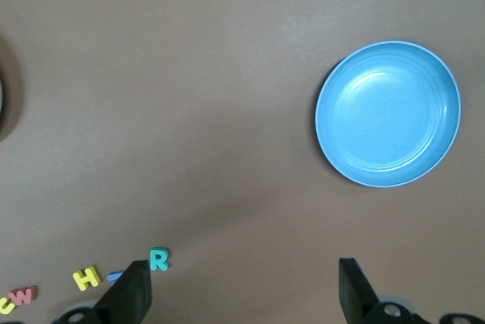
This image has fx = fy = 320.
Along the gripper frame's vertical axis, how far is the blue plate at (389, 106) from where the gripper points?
83 mm up.
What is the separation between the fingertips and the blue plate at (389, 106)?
357 mm.
